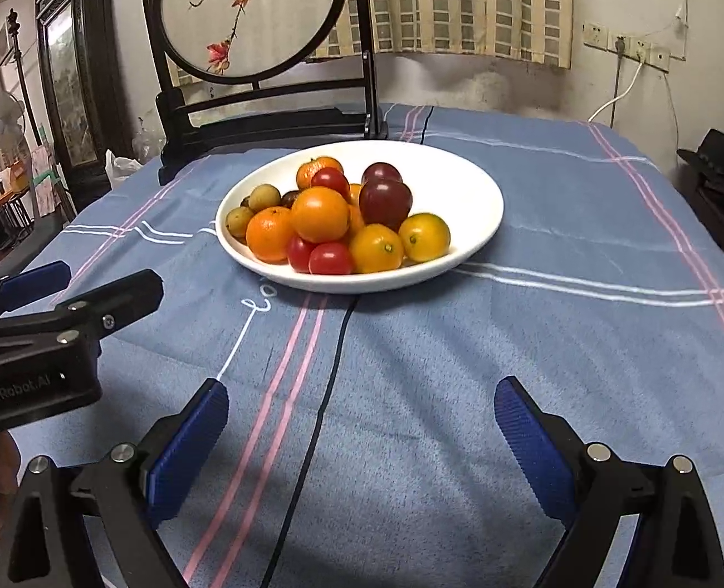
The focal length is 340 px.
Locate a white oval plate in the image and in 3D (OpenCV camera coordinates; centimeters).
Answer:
(472, 185), at (10.7, -10.4, 30.8)

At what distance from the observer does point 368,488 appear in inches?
5.77

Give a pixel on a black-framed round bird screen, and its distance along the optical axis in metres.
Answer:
(260, 46), 0.374 metres

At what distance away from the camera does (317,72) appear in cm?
94.3

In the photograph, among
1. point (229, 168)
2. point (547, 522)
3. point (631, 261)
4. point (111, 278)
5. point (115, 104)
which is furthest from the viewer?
point (115, 104)

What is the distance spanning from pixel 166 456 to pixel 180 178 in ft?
1.665

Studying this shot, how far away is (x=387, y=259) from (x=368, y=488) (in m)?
0.135

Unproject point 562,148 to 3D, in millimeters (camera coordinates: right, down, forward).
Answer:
(308, -221, 428)

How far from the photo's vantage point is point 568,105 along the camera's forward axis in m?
0.835

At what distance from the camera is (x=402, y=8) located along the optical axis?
29.96 inches

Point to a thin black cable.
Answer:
(318, 422)

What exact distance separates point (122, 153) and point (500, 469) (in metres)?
1.753

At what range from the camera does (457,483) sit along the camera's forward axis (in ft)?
0.468

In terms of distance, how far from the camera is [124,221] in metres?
0.380

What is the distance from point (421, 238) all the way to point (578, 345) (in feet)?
0.427

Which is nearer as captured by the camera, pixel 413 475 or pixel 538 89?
pixel 413 475

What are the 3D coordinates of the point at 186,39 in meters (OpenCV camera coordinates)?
(-0.264, -0.379, 0.359)

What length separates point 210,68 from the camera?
395mm

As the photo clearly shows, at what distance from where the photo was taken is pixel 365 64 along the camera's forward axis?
1.216ft

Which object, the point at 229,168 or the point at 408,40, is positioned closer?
the point at 229,168
